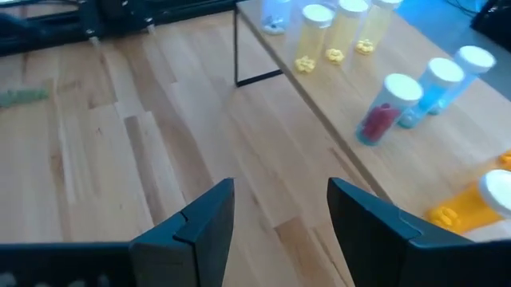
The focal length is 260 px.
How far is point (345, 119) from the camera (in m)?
0.24
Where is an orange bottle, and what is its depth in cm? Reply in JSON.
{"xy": [477, 207], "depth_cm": 15.2}
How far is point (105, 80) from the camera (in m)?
0.44
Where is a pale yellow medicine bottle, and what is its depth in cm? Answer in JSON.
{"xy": [339, 47], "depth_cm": 27.5}
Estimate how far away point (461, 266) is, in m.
0.04
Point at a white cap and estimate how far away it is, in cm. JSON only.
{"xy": [496, 180], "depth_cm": 14.3}
